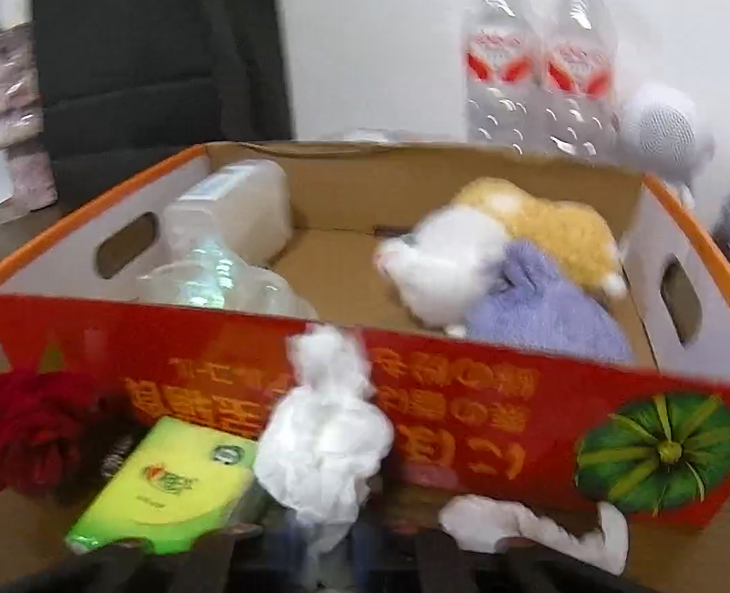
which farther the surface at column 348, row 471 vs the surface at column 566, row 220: the surface at column 566, row 220
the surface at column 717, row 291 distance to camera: 180 mm
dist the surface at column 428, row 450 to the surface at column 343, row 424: 58 mm
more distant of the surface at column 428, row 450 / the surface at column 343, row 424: the surface at column 428, row 450
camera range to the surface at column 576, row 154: 383 mm
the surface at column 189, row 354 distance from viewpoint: 163 mm
